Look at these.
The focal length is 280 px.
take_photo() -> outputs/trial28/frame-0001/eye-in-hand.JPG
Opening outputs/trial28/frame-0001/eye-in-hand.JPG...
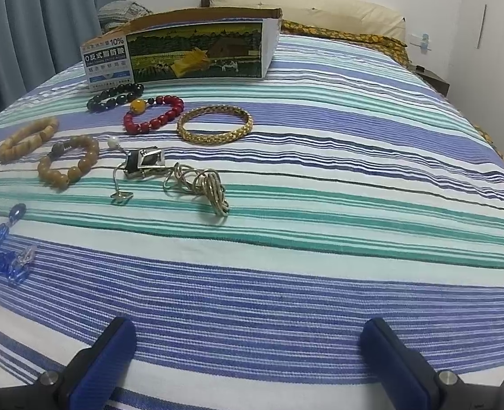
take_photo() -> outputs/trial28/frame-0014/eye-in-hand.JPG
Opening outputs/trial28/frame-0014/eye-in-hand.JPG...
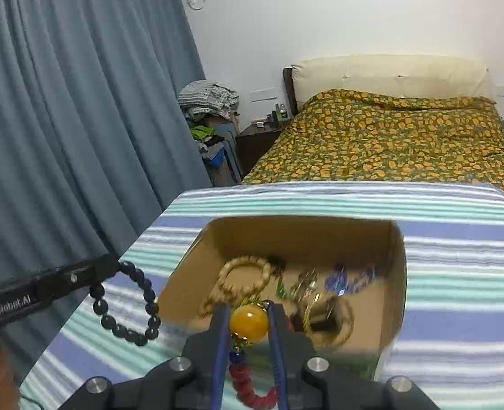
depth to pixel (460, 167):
109 cm.
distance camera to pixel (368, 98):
179 cm.
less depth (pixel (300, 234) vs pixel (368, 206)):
Pixel (300, 234).
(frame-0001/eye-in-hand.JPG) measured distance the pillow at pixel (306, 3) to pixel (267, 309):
243 cm.
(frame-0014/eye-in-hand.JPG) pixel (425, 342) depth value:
25 cm.
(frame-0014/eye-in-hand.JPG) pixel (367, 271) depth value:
37 cm.
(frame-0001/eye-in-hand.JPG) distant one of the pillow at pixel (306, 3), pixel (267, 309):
The pillow at pixel (306, 3).
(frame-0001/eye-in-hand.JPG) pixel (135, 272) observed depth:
12 cm.
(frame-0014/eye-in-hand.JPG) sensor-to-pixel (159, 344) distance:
35 cm.
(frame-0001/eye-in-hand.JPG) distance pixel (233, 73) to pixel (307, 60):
18 cm.
